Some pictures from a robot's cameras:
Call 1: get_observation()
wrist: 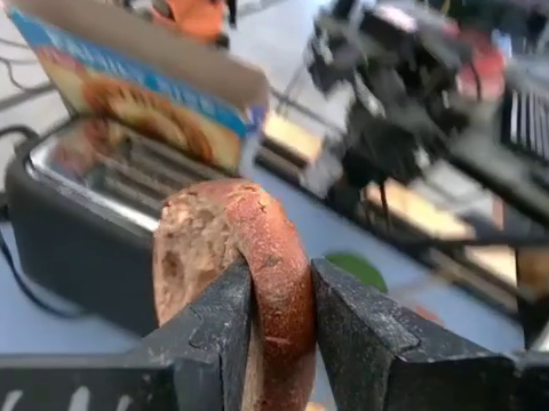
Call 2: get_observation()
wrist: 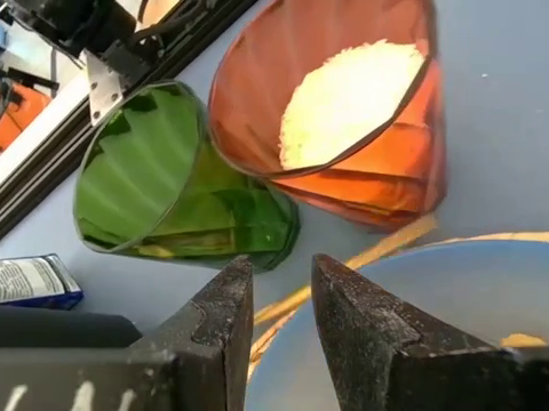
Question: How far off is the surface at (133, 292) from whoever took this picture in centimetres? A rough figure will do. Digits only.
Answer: 30

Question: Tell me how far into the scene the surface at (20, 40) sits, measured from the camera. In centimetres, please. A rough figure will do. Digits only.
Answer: 319

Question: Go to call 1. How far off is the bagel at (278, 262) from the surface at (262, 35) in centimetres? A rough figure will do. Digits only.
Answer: 301

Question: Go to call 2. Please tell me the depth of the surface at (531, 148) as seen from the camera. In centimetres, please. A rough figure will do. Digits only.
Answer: 18

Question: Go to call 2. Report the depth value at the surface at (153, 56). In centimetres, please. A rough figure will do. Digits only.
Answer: 37

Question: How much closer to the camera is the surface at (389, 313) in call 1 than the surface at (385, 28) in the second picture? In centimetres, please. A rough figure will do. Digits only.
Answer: 8

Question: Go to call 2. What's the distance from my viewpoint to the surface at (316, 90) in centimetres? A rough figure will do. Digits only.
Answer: 17

